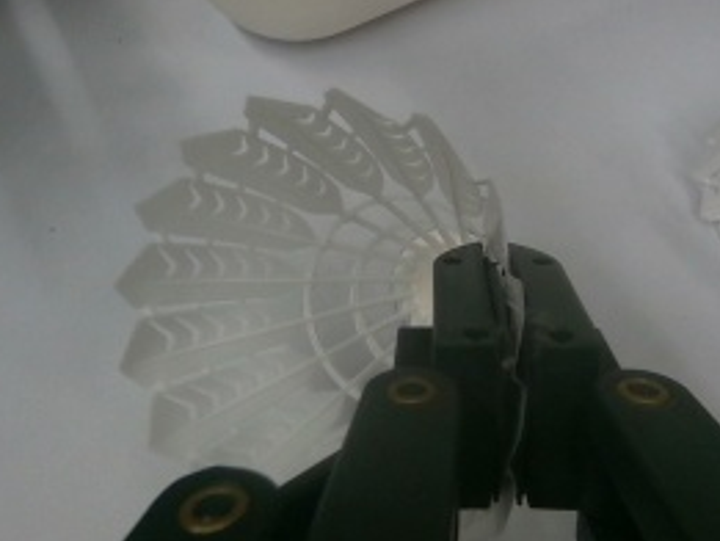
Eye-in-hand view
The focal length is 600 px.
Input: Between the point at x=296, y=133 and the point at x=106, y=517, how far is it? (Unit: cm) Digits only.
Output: 10.0
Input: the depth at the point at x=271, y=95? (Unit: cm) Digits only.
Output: 18.5
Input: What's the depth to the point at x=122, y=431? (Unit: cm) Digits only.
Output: 15.3
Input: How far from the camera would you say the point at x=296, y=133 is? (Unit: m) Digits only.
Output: 0.150
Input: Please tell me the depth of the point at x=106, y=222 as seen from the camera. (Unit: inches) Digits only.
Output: 6.9
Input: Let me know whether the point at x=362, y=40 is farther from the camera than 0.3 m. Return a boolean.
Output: False
